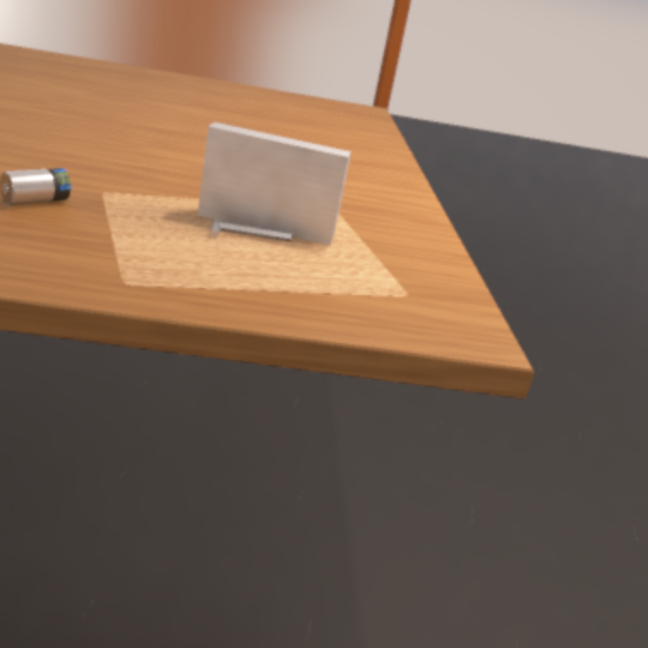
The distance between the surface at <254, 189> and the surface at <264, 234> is 4.9 centimeters.
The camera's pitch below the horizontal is 25°.
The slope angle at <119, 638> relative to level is 0°.
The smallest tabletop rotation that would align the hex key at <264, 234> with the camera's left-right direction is 2°.
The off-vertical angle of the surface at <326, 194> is 0°.
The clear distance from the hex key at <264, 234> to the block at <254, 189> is 0.8 centimeters.
